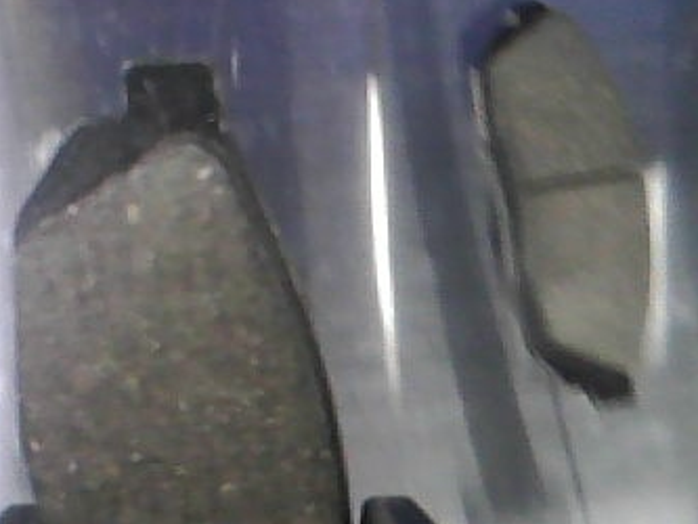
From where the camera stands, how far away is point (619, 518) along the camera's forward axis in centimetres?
28.2

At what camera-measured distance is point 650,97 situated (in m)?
0.310

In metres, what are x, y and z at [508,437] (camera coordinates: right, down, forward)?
(0.042, 0.047, 0.284)

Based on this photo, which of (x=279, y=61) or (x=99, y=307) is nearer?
(x=99, y=307)

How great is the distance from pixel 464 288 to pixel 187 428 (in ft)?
0.606

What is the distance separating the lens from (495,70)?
30.0 centimetres

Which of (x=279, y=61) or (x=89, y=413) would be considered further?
(x=279, y=61)

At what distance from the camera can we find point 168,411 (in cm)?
11.3

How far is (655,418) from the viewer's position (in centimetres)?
29.0

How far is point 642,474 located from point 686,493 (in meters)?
0.012

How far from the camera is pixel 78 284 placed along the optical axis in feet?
0.364

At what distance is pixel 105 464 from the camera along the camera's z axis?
0.113 meters

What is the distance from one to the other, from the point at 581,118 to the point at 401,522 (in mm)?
209

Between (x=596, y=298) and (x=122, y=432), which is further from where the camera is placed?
(x=596, y=298)

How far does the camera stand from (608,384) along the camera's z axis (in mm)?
286

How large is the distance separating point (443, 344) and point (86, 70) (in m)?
0.126

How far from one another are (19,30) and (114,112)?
36 mm

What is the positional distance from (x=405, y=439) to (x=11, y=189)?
0.128 metres

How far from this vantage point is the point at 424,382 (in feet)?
0.931

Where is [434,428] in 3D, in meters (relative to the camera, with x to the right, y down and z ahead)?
(0.023, 0.045, 0.281)

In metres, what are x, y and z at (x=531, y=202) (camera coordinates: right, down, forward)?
(0.049, -0.016, 0.292)
